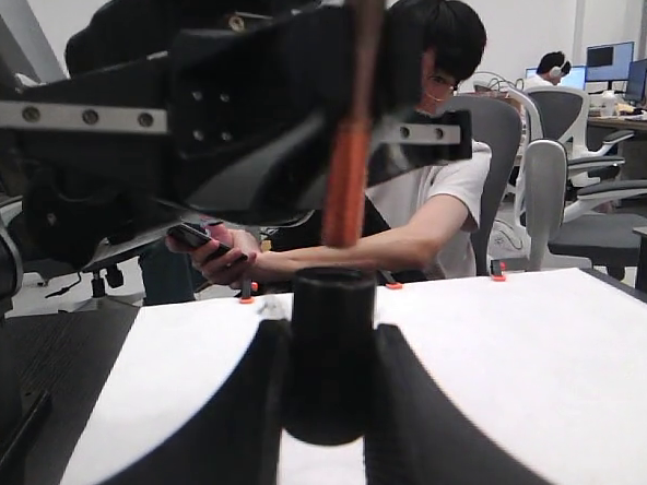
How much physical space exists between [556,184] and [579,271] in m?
0.536

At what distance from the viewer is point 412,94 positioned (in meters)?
0.108

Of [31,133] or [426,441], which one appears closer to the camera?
[426,441]

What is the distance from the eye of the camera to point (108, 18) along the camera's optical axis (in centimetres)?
18.3

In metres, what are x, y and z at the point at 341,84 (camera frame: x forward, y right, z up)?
(0.107, 0.004, 0.032)

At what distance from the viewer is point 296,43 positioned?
11.1cm

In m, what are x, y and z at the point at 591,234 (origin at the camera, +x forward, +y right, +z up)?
(1.881, 0.942, 0.030)

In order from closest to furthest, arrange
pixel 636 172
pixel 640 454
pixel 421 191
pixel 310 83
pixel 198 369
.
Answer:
pixel 310 83, pixel 640 454, pixel 198 369, pixel 421 191, pixel 636 172

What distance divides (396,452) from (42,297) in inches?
97.74

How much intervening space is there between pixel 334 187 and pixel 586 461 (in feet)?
1.178

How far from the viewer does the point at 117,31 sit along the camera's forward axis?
7.20 inches

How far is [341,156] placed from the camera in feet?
0.378

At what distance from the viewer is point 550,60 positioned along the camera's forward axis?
3594 mm

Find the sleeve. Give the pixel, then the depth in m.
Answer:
(327, 355), 0.103 m

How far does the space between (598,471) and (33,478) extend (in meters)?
0.390

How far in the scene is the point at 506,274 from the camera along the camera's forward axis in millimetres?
748

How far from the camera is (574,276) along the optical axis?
2.390ft

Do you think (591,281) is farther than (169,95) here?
Yes
